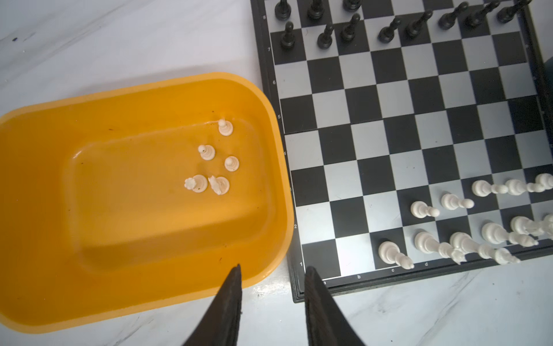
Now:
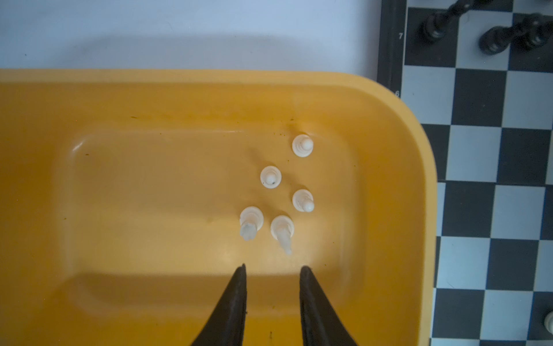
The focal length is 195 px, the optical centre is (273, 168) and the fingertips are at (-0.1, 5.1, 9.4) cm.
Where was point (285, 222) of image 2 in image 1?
[222, 181]
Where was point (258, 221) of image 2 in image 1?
[204, 184]
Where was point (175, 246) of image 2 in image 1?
[150, 215]
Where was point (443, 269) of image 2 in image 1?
[331, 187]
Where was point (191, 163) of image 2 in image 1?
[153, 154]
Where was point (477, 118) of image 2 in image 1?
[328, 86]
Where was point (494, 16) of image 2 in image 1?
[320, 28]
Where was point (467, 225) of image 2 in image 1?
[339, 154]
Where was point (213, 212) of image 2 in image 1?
[173, 185]
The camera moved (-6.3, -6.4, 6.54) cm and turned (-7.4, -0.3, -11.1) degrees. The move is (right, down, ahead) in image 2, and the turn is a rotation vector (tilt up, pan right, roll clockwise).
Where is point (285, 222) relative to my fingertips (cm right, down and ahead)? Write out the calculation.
Same point in image 1: (222, 181)
Lens distortion: small
With the camera's turn undone = (222, 181) rotated by (7.4, 0.3, 11.1) degrees = (224, 146)
Disparity in y = 146 − 222 = -76 px
Pixels from centre = 146 − 168 = -22 px
Depth = (focal length × move down − pixels from centre × move ahead) ÷ disparity = (195 × (-6.4) − (-22) × 6.54) ÷ (-76) = (-1248 − (-143.88)) ÷ (-76) = -1104.12 ÷ (-76) = 14.5 cm
Right of the camera ≈ 0.8 cm
Down from the camera ≈ 3.8 cm
From the fingertips = (right, down, depth) − fingertips = (0.8, 3.8, 14.5) − (-0.1, 5.1, 9.4) = (0.9, -1.3, 5.1) cm
Between the fingers? no
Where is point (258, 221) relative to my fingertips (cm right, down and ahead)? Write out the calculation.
Same point in image 1: (204, 184)
Lens distortion: small
With the camera's turn undone = (204, 184) rotated by (7.4, 0.3, 11.1) degrees = (206, 145)
Disparity in y = 145 − 221 = -76 px
Pixels from centre = 145 − 168 = -23 px
Depth = (focal length × move down − pixels from centre × move ahead) ÷ disparity = (195 × (-6.4) − (-23) × 6.54) ÷ (-76) = (-1248 − (-150.42)) ÷ (-76) = -1097.58 ÷ (-76) = 14.4 cm
Right of the camera ≈ -1.2 cm
Down from the camera ≈ 3.7 cm
From the fingertips = (right, down, depth) − fingertips = (-1.2, 3.7, 14.4) − (-0.1, 5.1, 9.4) = (-1.1, -1.4, 5.0) cm
Between the fingers? no
